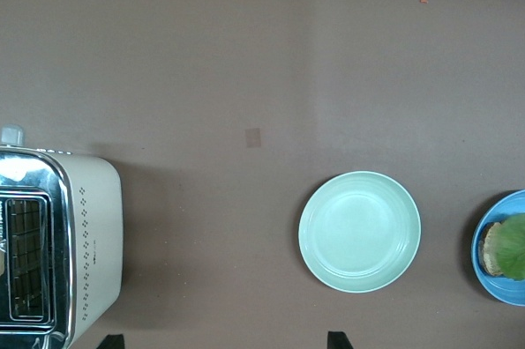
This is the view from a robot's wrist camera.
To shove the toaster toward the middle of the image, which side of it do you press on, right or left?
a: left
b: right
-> a: left
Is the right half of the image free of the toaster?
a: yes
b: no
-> a: yes
